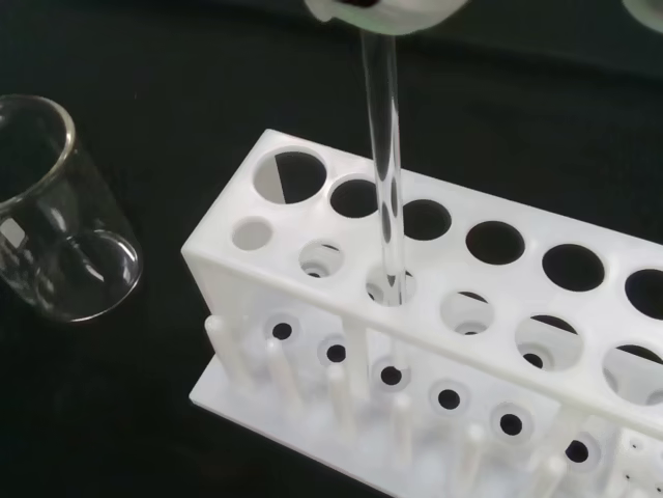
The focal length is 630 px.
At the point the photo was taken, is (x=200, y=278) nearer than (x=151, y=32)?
Yes

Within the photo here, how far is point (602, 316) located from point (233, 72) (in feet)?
1.03

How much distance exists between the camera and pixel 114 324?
337mm

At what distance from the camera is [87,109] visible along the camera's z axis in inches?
17.08

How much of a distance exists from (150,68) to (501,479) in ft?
1.16

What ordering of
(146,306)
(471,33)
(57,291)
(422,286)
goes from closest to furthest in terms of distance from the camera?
(422,286) < (57,291) < (146,306) < (471,33)

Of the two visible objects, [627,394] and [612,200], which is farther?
[612,200]

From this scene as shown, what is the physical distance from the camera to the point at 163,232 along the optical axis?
1.211ft

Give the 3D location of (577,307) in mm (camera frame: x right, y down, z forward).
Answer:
(84, 20, 220)

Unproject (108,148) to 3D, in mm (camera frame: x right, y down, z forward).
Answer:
(-146, -65, 411)

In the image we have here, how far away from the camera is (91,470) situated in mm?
294

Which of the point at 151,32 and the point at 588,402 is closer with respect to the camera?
the point at 588,402

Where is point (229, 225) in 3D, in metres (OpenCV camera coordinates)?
(-0.042, -0.010, 0.253)

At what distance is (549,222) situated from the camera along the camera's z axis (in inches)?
9.51

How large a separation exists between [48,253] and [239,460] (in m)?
0.13

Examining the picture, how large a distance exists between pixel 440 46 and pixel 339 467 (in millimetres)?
296

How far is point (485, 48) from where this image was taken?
43.7 centimetres

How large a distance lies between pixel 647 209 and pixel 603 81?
104 millimetres

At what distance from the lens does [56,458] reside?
299 mm

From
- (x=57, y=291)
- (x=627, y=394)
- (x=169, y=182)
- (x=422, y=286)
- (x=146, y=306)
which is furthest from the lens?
(x=169, y=182)

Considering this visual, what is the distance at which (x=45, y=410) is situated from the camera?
31.3 cm

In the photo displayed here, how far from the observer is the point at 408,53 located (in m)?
0.44

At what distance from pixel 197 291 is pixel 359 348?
127 mm
